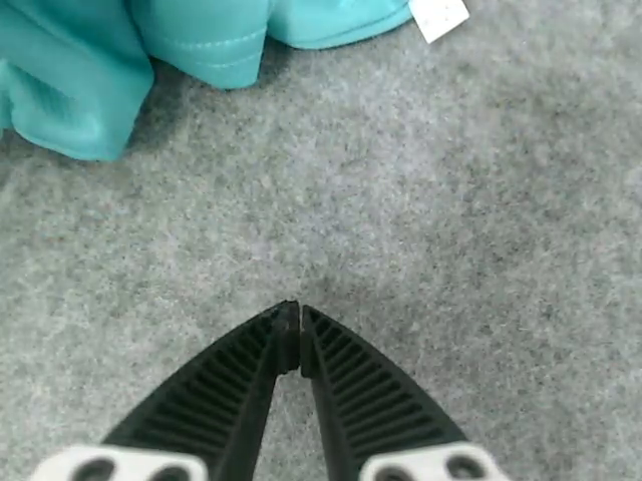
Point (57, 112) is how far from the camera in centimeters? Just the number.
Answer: 12.0
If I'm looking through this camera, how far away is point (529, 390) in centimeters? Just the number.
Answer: 14.0
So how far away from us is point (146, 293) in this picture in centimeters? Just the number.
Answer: 13.7
